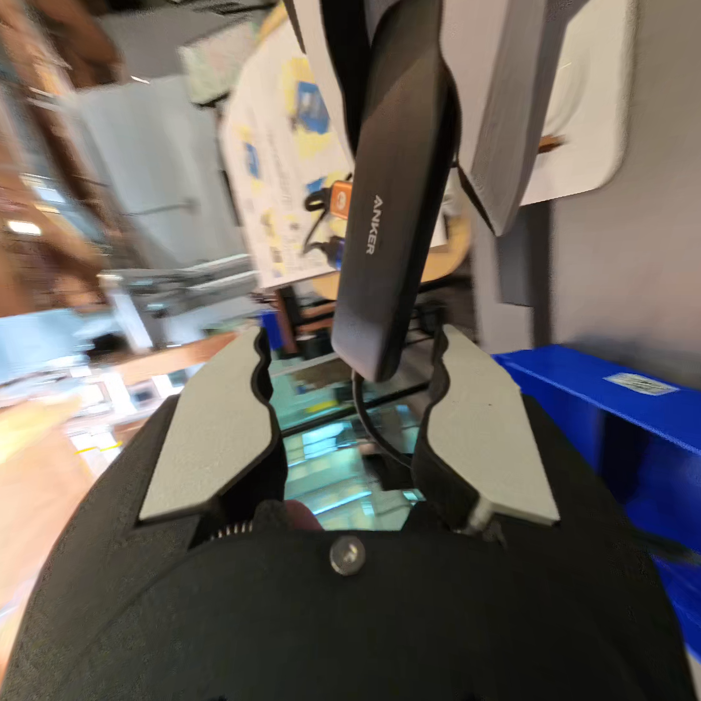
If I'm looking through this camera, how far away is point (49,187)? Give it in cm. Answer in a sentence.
In this image, the depth of point (49,187) is roughly 237.1 centimetres.
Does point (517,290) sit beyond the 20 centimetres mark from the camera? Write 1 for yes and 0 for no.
1
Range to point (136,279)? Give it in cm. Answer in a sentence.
Along the camera's viewing axis, point (136,279) is 281.2 centimetres out.
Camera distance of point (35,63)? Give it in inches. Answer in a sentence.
The z-distance from the camera to point (35,63) is 115.0 inches.
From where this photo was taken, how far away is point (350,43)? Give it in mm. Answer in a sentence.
The camera is separated from point (350,43) by 97 millimetres.
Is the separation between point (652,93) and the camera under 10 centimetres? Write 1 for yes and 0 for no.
0
